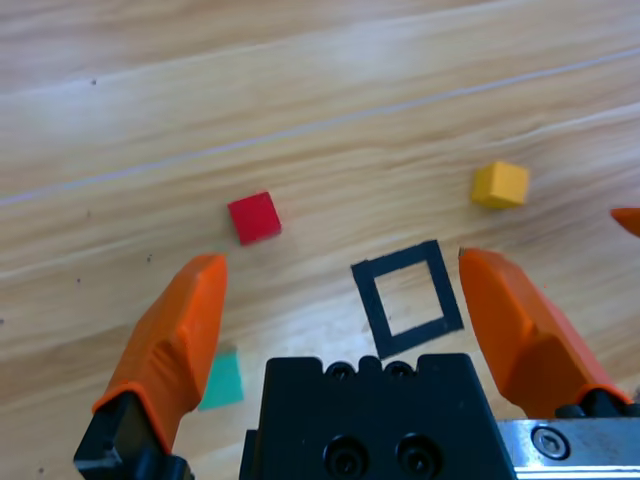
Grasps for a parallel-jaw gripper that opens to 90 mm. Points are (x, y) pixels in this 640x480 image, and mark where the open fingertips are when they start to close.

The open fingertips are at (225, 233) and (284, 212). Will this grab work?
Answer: Yes

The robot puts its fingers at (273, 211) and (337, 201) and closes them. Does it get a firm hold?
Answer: No

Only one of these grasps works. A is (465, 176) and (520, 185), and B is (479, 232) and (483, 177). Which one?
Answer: A

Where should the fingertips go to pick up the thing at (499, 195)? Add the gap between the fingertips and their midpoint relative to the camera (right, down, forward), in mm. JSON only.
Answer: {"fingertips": [[494, 227], [502, 156]], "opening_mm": 84, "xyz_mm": [202, -58, 441]}

